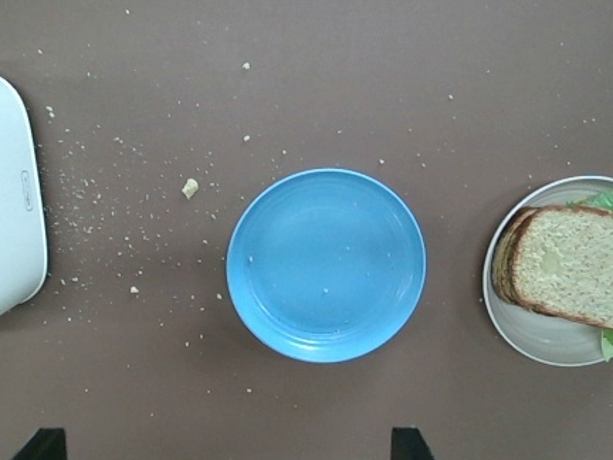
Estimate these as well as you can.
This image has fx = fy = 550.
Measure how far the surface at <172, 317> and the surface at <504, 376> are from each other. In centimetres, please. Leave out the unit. 36.4
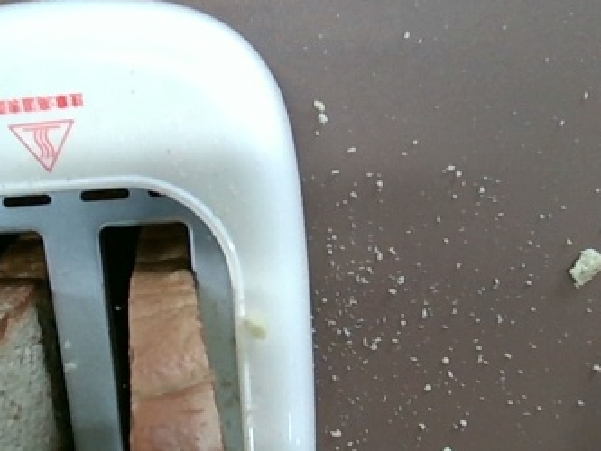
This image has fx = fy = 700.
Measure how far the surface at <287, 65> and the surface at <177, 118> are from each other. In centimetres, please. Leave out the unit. 16.7
